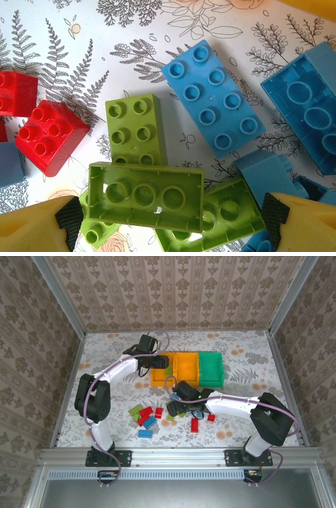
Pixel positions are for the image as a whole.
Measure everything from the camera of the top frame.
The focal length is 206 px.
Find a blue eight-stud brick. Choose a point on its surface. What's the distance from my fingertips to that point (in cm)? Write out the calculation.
Where the fingertips would meet: at (172, 204), depth: about 9.3 cm
Blue eight-stud brick: at (212, 107), depth: about 11.6 cm
Ahead = object depth - fingertip depth = 11.6 - 9.3 = 2.3 cm
Right of the fingertips: about 2.3 cm
Down from the fingertips: about -4.6 cm
Total distance = sqrt(ahead^2 + right^2 + down^2) = sqrt(2.3^2 + 2.3^2 + (-4.6)^2) = 5.6 cm
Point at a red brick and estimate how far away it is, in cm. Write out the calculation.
Location: (50, 136)
Edge pixels: (30, 161), (69, 109)
Apparent size = sqrt((69 - 30)^2 + (161 - 109)^2) = 65 px
True size: about 4.4 cm
Depth = focal length * true size / apparent size = 206 * 4.4 / 65 = 13.9 cm
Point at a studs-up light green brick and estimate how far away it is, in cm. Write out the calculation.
Location: (135, 129)
Edge pixels: (109, 135), (162, 129)
Apparent size = sqrt((162 - 109)^2 + (135 - 129)^2) = 53 px
True size: about 3.3 cm
Depth = focal length * true size / apparent size = 206 * 3.3 / 53 = 12.8 cm
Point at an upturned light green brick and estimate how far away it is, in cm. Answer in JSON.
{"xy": [146, 197], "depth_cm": 11.4}
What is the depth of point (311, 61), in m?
0.10
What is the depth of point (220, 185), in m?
0.13
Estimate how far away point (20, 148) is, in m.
0.14
